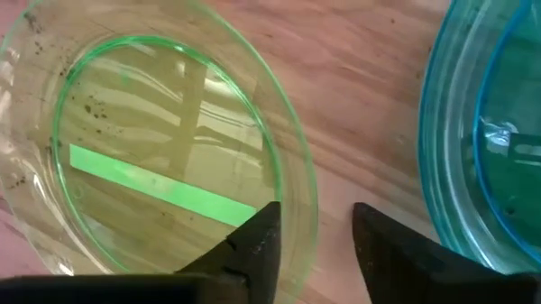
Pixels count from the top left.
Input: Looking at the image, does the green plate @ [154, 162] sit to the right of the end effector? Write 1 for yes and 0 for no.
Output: 0
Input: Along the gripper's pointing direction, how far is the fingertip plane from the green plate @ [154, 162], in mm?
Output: 28 mm from the fingertips.
